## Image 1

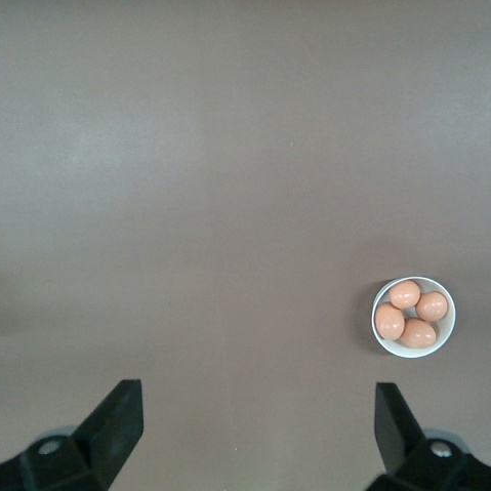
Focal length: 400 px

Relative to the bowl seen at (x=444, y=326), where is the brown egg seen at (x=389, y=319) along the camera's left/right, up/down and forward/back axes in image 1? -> Left by 83 mm, then up by 13 mm, then back by 14 mm.
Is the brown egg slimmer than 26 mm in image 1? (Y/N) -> N.
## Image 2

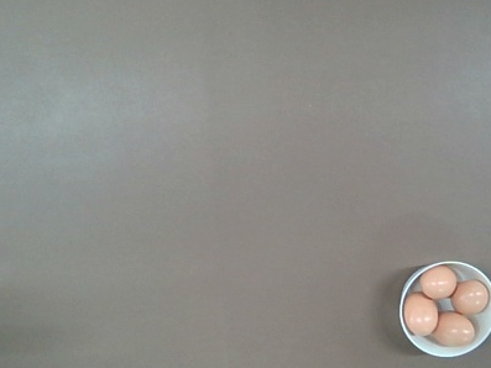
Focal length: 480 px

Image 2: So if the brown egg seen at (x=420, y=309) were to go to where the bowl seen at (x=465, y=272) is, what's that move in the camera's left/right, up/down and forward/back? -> Right by 62 mm, then up by 43 mm, then forward by 19 mm.
